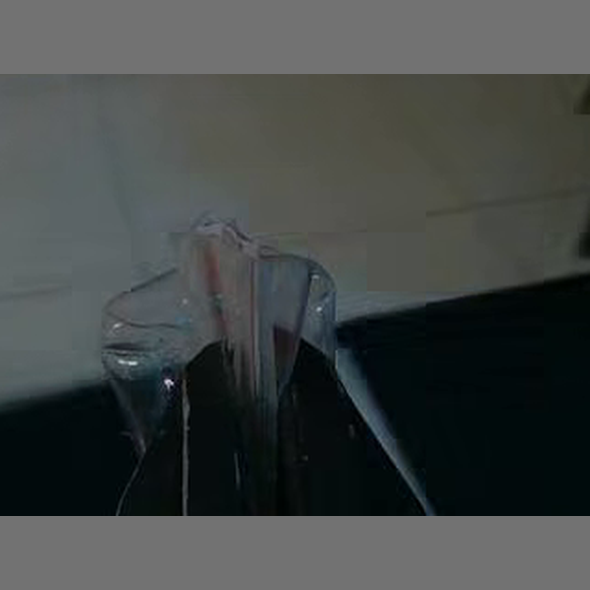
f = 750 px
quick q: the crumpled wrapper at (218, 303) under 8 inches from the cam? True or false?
True.
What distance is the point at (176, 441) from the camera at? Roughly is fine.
3 inches.
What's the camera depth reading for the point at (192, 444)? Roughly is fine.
3 inches.
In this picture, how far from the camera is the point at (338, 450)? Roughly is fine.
3 inches.
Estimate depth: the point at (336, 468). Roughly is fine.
3 inches.
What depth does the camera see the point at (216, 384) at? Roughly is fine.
4 inches.
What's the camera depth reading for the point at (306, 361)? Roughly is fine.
4 inches.
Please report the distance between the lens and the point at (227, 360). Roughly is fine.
4 inches.
